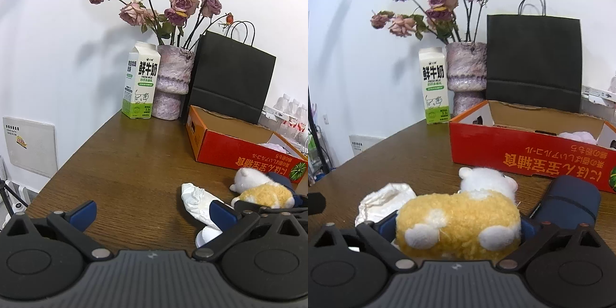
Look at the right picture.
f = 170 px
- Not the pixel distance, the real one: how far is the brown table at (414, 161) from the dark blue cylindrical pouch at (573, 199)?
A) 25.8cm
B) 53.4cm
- A
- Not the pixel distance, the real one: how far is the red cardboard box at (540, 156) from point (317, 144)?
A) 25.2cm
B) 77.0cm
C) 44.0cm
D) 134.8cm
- B
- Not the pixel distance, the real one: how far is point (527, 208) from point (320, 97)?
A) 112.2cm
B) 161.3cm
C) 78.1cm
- B
